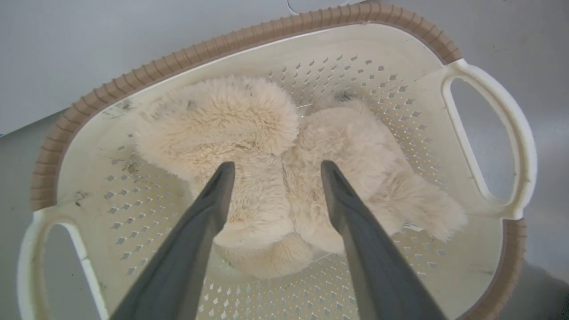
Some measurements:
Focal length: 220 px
Q1. What is the depth value of the spot at pixel <126, 59>? Write numbers in words.
A1. two hundred twenty-one millimetres

Q2. What depth does the camera see the spot at pixel <357, 159> at? Write numbers in words.
A2. one hundred sixty-three millimetres

Q3. Depth of the spot at pixel <252, 132> from the viewer? Write numbers in words.
A3. one hundred sixty-five millimetres

Q4. how far apart the spot at pixel <357, 159> and the spot at pixel <252, 132>
Write numbers in words.
A4. eighty-two millimetres

Q5. Measure how much further back the spot at pixel <403, 160> is relative to the spot at pixel <142, 89>. Write numbers in words.
A5. twenty-three millimetres

